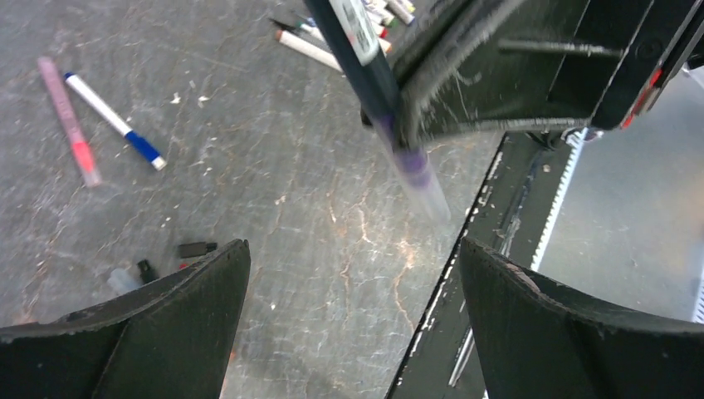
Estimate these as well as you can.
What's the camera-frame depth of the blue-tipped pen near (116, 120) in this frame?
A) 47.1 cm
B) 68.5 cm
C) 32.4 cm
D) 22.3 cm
C
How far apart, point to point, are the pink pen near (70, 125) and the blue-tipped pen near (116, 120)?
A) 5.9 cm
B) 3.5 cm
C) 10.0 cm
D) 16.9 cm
B
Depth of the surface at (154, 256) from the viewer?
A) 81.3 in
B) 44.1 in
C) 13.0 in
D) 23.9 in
C
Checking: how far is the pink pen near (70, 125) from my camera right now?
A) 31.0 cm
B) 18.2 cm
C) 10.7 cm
A
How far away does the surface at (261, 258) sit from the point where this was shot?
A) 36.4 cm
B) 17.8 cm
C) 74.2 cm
A
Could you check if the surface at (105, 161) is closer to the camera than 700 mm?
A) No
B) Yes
B
